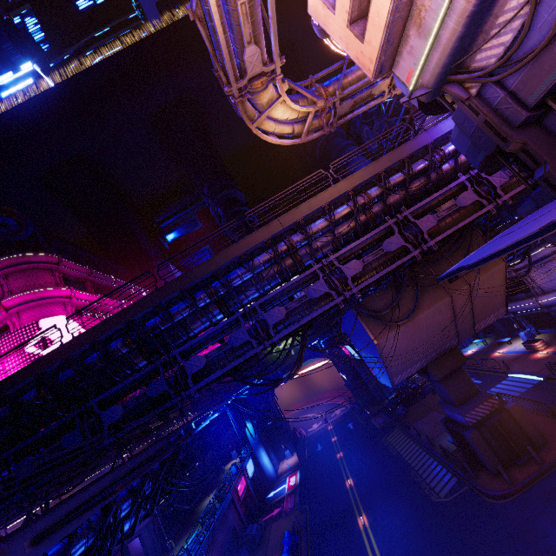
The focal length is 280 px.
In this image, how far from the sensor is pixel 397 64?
751cm

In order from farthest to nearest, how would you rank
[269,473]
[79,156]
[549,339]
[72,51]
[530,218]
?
[72,51]
[79,156]
[269,473]
[549,339]
[530,218]

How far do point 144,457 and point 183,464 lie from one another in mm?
5336

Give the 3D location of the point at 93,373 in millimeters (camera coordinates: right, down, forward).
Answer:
(-9712, 5050, 14625)

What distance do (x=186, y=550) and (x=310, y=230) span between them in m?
23.6

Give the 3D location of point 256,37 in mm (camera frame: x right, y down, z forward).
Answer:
(-860, -9707, 11234)

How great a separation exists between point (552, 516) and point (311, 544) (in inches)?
657

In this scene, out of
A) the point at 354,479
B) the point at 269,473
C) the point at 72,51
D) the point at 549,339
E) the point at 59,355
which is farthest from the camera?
the point at 72,51

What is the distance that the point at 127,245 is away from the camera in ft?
204

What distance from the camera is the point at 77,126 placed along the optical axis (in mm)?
52531

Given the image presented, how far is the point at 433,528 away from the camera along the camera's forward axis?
1702 centimetres

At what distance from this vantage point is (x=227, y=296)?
15734mm

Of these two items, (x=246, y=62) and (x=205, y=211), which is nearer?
(x=246, y=62)

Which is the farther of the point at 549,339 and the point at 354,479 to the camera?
the point at 549,339

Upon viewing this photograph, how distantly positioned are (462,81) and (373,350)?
15.7 metres

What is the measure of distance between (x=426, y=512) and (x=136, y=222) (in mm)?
71063

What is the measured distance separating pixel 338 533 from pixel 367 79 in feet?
104

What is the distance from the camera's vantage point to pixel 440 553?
1529 centimetres

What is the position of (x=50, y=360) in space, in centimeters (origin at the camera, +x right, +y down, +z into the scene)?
(-1108, 401, 1356)

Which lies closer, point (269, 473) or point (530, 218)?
point (530, 218)

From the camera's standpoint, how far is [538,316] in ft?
106

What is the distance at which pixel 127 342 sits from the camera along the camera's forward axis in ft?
47.8

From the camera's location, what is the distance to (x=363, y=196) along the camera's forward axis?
15.3 m
